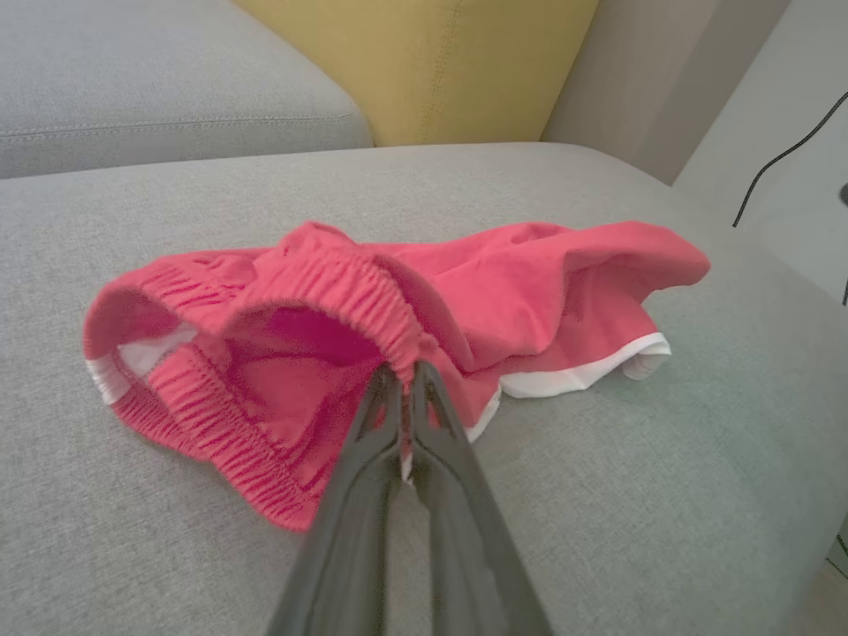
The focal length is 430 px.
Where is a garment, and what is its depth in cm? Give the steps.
Position in the image: (487, 316)
Opposite edges: (122, 420), (645, 296)
Size in pixels = sqrt((645 - 122)^2 + (420 - 296)^2) = 537 px
Real size ≈ 27.4 cm
Distance from the camera = focal length * real size / size in pixels = 430 * 27.4 / 537 = 21.9 cm
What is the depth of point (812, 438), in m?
0.300
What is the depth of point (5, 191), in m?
0.287
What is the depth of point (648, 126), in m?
0.674
